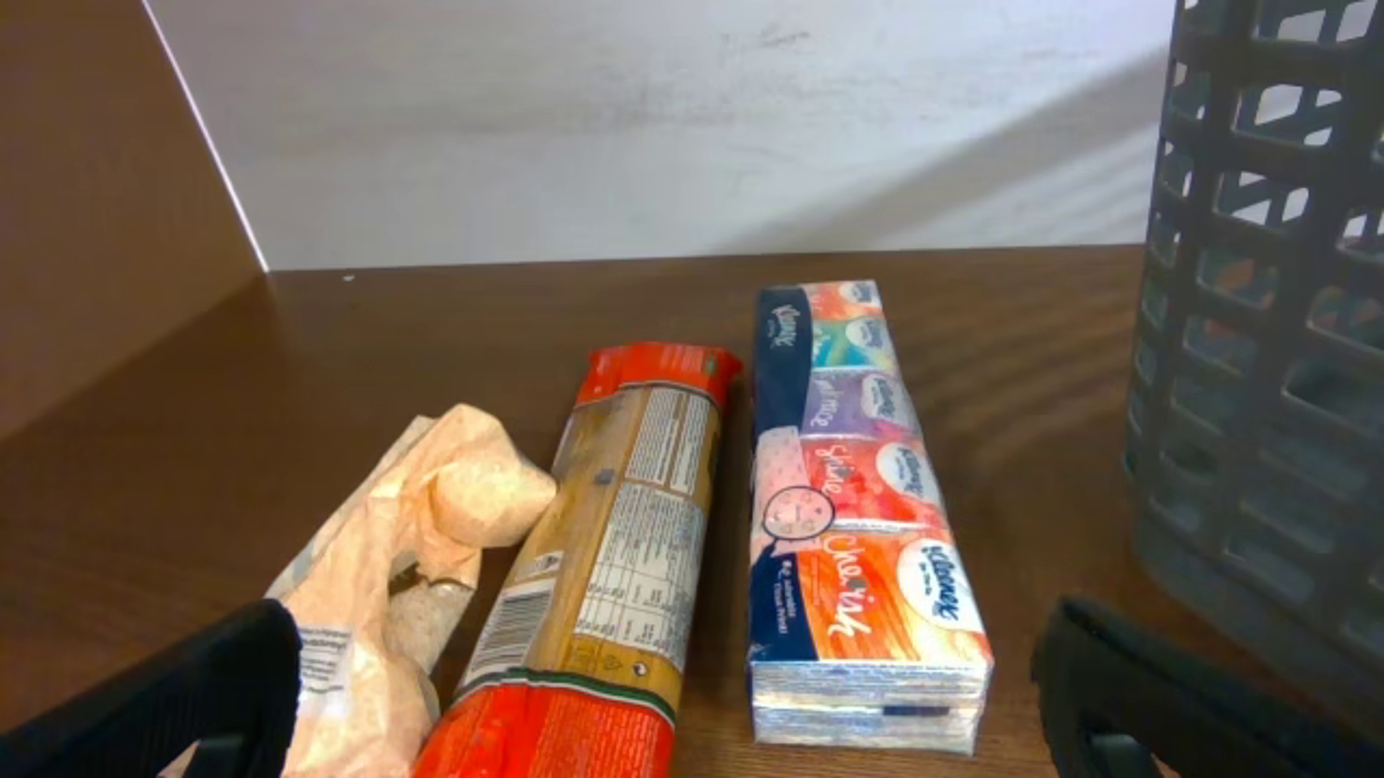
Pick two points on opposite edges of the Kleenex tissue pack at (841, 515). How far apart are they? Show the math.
Physical size ≈ 7.1 cm
Endpoints: (752, 514), (946, 518)
Size in pixels = √((946 - 752)² + (518 - 514)²) = 194 px
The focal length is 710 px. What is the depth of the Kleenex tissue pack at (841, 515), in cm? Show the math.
Distance = focal length × physical size / size in pixels = 710 × 7.1 / 194 = 26.0 cm
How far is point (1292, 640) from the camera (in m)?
0.232
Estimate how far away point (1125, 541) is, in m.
0.307
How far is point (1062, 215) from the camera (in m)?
0.561
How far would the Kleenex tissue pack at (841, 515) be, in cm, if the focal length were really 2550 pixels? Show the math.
Distance = focal length × physical size / size in pixels = 2550 × 7.1 / 194 = 93.3 cm
